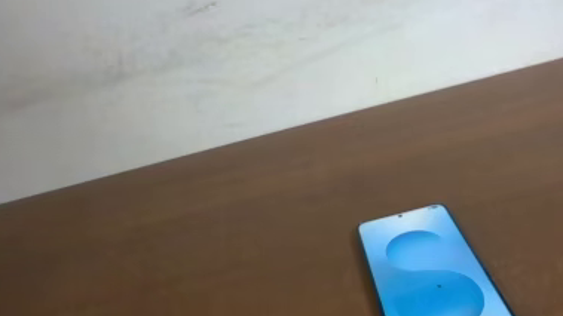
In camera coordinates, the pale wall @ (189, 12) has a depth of fifty-seven centimetres.
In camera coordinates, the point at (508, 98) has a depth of fifty-five centimetres.
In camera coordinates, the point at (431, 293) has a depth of thirty-one centimetres.
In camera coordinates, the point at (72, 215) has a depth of fifty-seven centimetres.
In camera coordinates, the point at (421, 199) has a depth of forty-two centimetres.
